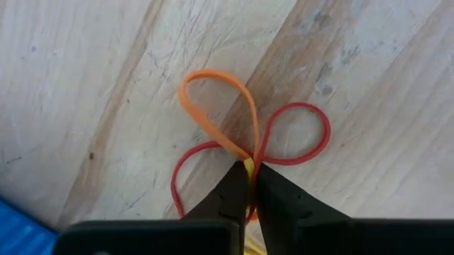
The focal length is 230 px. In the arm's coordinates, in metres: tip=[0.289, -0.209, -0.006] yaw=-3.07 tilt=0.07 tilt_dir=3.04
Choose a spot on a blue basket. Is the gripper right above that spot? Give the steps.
Blue basket: at (27, 239)
Spot straight below the gripper: (250, 169)
Offset right in the image ≈ -0.109 m
Offset up in the image ≈ -0.031 m
Image right, in the arm's axes = (cos(yaw), sin(yaw)) = (cos(-3.07), sin(-3.07)) = (-0.997, -0.072)
Image up, in the arm's axes = (-sin(yaw), cos(yaw)) = (0.072, -0.997)
Move = offset right × image right + offset up × image up = -0.109 × (-0.997, -0.072) + (-0.031) × (0.072, -0.997) = (0.106, 0.039) m
New position = tip + move = (0.289, -0.209) + (0.106, 0.039) = (0.395, -0.170) m
Length of the move = √(0.106² + 0.039²) = 0.113 m
Lined up (within 0.02 m)? 0.113 ≥ 0.02, so no
